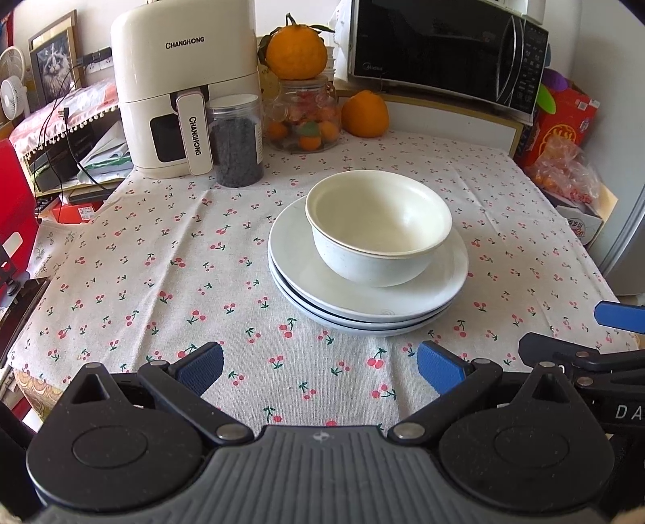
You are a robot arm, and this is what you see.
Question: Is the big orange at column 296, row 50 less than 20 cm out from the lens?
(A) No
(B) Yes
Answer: A

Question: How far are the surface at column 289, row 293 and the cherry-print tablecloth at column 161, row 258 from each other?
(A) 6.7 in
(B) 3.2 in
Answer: A

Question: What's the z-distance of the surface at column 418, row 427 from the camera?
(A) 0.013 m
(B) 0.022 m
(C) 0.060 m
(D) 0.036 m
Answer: C

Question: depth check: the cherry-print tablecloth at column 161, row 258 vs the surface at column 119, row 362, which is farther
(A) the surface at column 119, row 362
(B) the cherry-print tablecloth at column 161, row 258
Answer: B

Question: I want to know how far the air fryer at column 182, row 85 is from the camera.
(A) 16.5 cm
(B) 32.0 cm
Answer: B

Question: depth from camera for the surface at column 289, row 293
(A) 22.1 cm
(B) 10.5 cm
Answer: A

